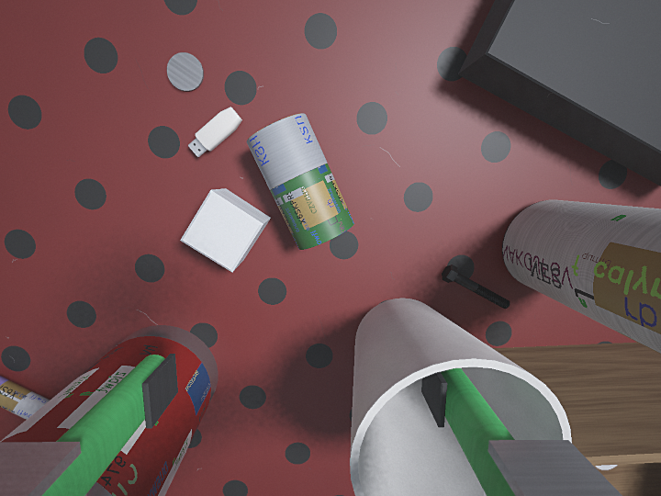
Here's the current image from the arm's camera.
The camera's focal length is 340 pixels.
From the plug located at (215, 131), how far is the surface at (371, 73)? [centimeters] ~8.9 centimeters.
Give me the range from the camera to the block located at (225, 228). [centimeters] ~16.7 centimeters.
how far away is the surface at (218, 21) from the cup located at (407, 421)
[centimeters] ~23.5 centimeters.
